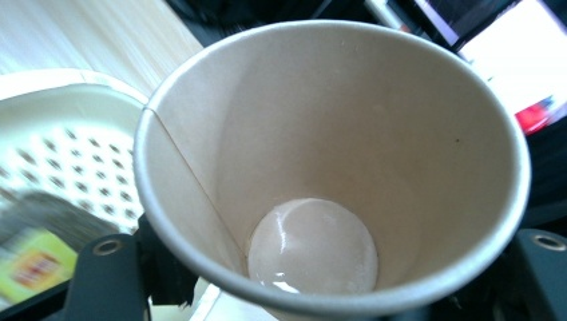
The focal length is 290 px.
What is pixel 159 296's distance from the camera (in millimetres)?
72

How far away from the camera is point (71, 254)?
0.426ft

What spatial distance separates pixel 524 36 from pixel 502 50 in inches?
3.92

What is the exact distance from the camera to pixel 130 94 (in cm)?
18.1

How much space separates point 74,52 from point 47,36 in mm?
26

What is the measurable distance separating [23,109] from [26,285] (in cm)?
8.4

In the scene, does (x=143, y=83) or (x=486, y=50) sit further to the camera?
(x=486, y=50)

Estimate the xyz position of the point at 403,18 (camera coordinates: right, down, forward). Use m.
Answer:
(0.616, -0.729, 1.480)

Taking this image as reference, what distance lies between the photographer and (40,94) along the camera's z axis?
0.148 meters

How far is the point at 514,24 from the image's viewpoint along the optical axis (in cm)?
144.5

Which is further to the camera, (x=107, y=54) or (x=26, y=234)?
(x=107, y=54)

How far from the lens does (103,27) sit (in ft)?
1.166

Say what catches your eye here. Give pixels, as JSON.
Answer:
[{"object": "paper cup", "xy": [334, 166]}]

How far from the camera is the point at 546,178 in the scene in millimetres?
1351

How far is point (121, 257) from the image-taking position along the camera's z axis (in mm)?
62

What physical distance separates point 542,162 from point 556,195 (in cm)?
18.0

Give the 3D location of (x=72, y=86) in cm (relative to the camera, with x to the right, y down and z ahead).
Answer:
(-11.6, -4.1, 15.9)

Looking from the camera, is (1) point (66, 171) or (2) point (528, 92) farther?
(2) point (528, 92)
